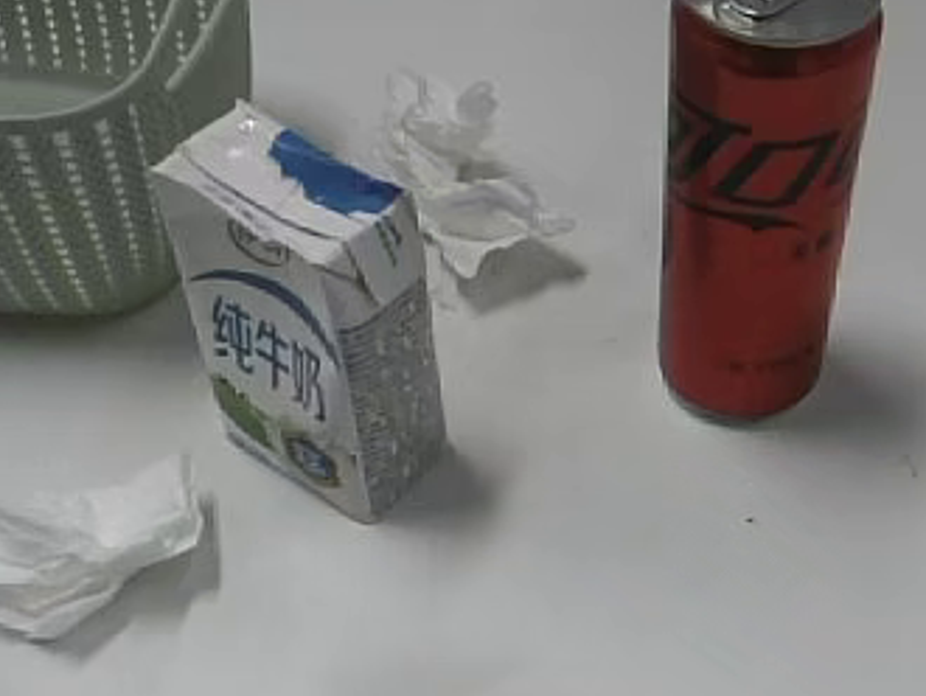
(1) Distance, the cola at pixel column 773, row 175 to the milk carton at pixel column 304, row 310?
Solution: About 5.2 in
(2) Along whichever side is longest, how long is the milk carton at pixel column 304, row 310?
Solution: About 4.7 in
